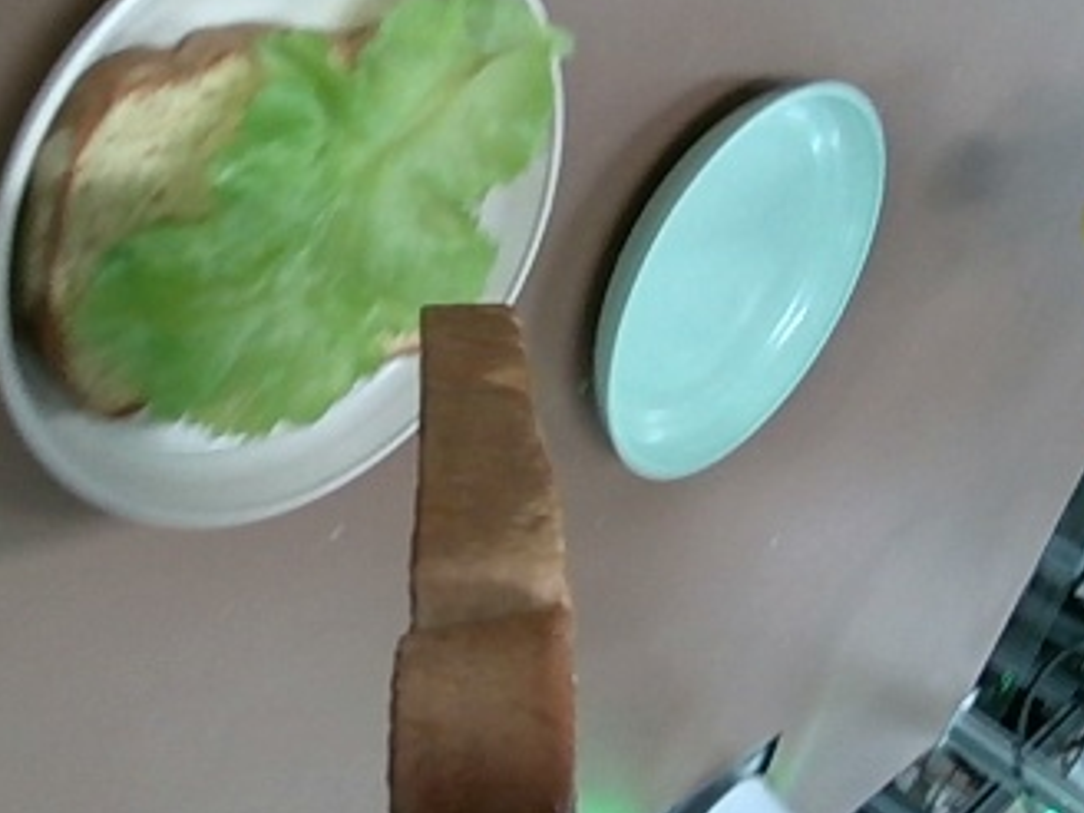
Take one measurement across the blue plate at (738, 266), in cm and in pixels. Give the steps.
Actual span: about 20.1 cm
Opposite edges: (627, 463), (844, 85)
Span in the image = sqrt((844 - 627)^2 + (463 - 85)^2) = 436 px
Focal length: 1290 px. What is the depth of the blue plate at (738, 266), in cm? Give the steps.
Depth = focal length * actual span / span in the image = 1290 * 20.1 / 436 = 59.5 cm
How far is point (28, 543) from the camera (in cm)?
39.1
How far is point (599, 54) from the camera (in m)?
0.482
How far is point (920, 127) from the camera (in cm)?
71.7
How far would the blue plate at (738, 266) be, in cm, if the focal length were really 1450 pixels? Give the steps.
Depth = focal length * actual span / span in the image = 1450 * 20.1 / 436 = 66.8 cm
